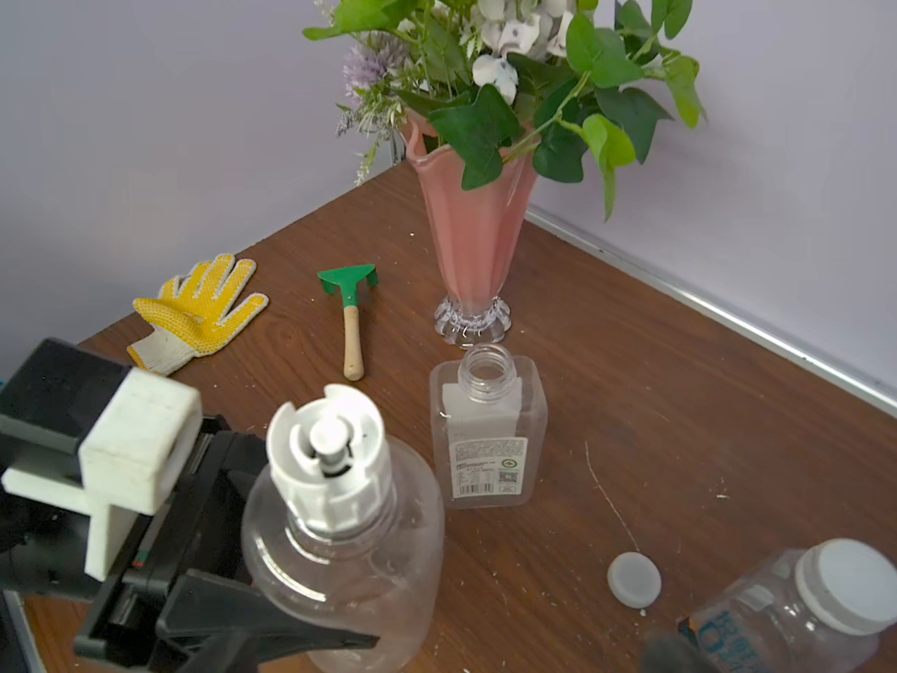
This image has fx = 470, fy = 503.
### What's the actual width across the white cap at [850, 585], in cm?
4.7 cm.

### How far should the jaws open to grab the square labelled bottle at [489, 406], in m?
0.084 m.

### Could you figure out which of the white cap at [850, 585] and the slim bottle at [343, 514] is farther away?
The white cap.

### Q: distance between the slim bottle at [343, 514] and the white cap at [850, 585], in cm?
26.8 cm.

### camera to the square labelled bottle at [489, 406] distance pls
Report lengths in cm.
34.1 cm.

